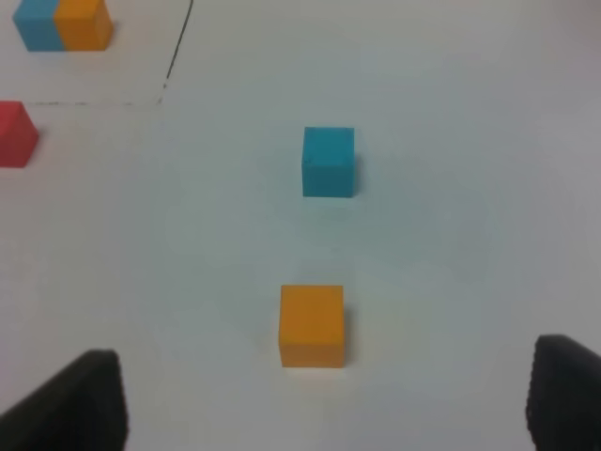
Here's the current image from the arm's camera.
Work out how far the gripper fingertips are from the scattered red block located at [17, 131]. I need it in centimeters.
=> The gap is 37.5 centimeters.
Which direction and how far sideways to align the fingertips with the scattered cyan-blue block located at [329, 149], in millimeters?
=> Something like 24 millimeters to the right.
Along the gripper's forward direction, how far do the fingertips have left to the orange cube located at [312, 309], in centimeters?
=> Still 18.1 centimeters.
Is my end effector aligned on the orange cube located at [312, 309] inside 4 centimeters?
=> no
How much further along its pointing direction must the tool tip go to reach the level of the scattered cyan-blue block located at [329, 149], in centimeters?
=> Still 28.3 centimeters.
